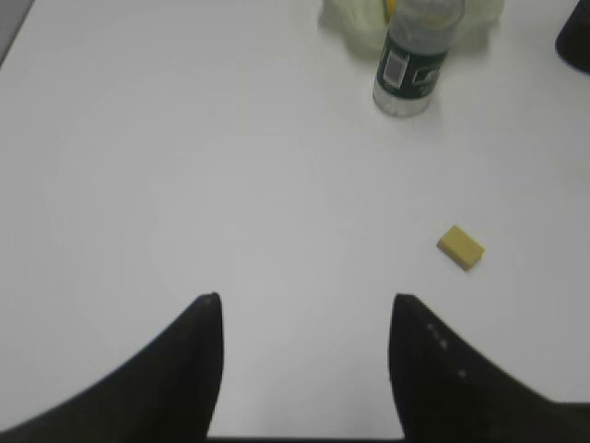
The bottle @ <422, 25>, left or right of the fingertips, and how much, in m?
0.099 right
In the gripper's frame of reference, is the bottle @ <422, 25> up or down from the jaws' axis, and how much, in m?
0.079 up
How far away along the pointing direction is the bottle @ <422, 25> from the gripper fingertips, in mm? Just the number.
301
